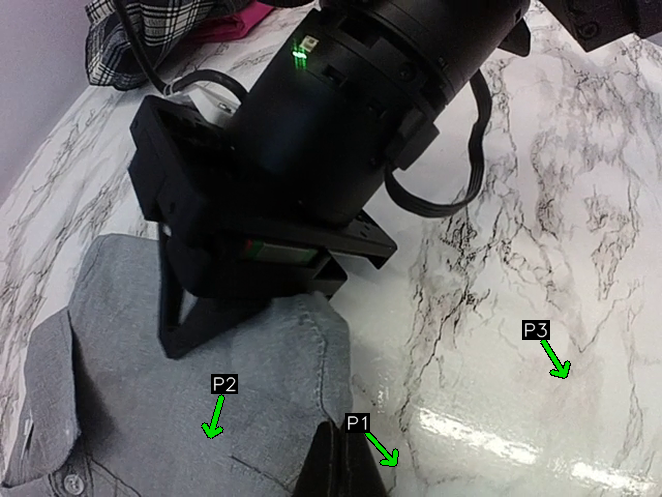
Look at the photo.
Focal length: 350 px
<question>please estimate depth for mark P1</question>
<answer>14.0 cm.</answer>
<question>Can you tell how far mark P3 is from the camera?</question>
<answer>14.0 cm.</answer>
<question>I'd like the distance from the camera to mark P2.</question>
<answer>13.9 cm.</answer>
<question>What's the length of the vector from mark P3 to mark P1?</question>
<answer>9.3 cm.</answer>
